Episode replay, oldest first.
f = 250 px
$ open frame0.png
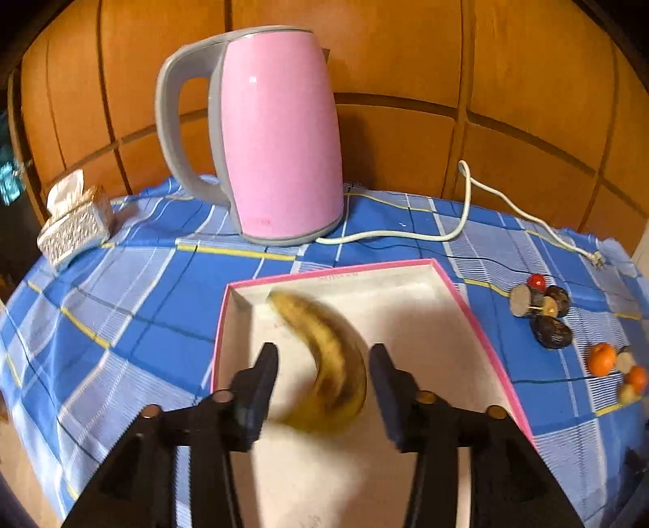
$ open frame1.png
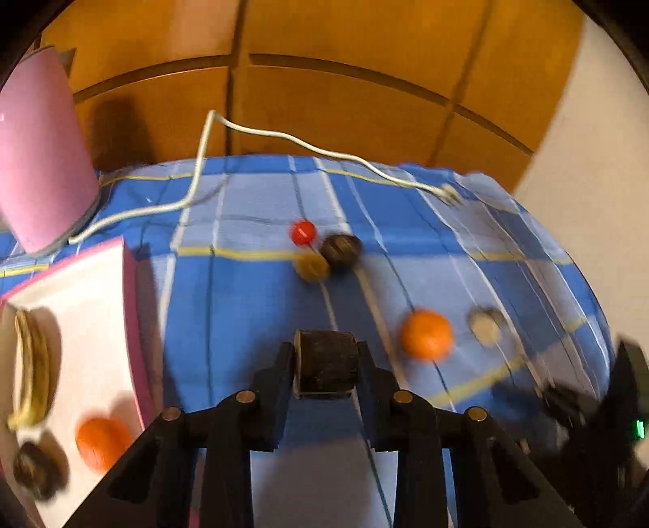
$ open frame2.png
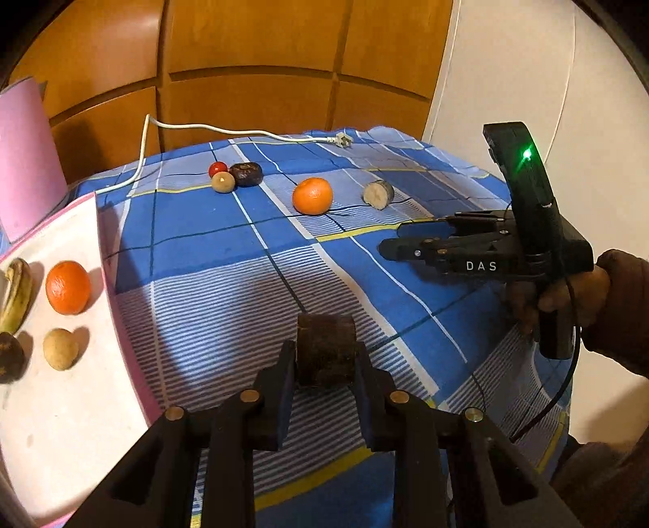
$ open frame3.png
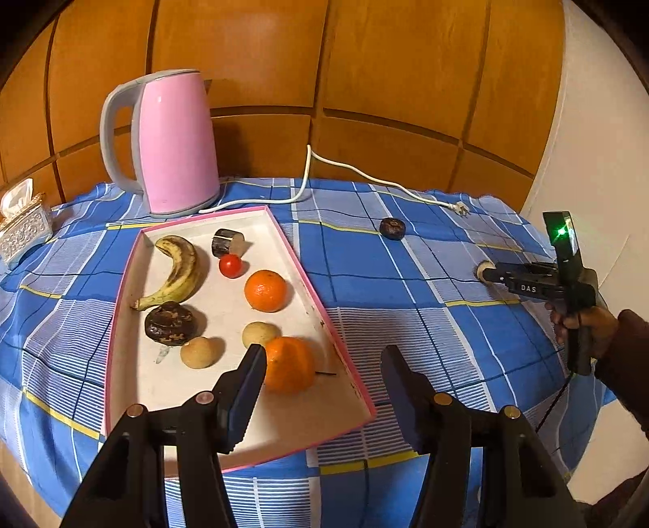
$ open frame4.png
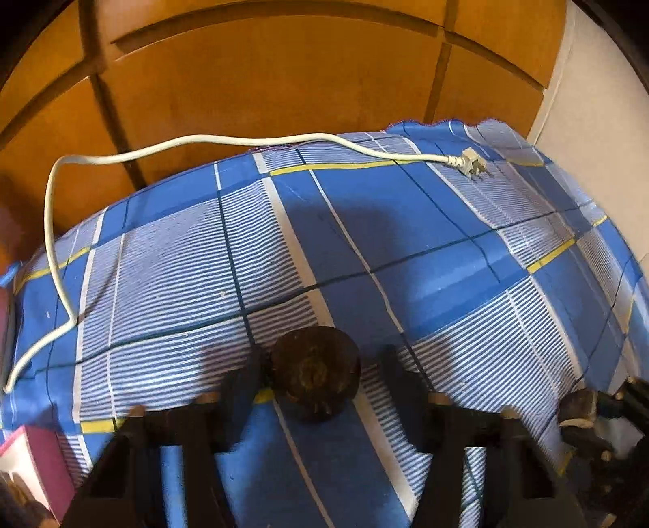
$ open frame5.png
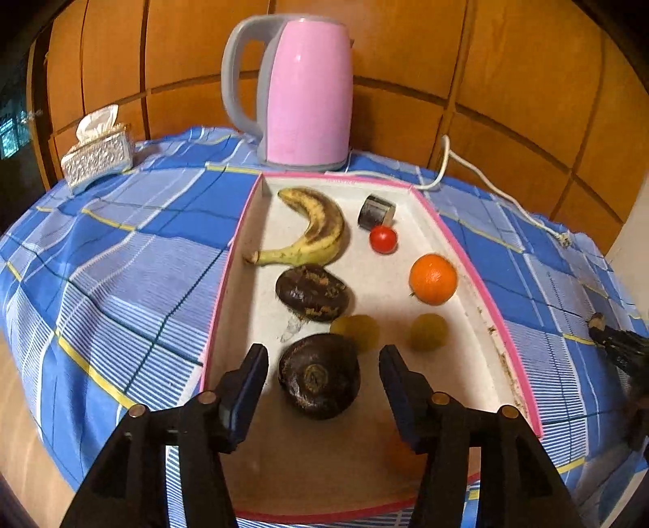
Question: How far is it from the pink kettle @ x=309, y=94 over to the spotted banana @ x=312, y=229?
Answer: 20.2cm

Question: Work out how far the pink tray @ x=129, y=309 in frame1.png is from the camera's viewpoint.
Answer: 13.5cm

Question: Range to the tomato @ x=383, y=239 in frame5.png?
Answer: 21.0cm

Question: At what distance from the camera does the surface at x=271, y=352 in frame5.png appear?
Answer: 14.7cm

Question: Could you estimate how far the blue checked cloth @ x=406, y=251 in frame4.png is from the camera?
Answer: 16.1cm

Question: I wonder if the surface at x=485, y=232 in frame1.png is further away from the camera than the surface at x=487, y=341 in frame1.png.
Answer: yes

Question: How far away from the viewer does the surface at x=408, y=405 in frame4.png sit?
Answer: 7.5cm

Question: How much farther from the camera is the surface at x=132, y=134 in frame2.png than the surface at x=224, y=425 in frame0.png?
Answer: 24.0cm

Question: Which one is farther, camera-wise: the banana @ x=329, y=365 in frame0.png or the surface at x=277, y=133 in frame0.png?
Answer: the surface at x=277, y=133 in frame0.png

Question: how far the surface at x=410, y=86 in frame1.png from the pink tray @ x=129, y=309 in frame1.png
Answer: 48.2cm

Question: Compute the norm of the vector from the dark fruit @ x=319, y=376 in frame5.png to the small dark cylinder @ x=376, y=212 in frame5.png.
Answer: 16.2cm

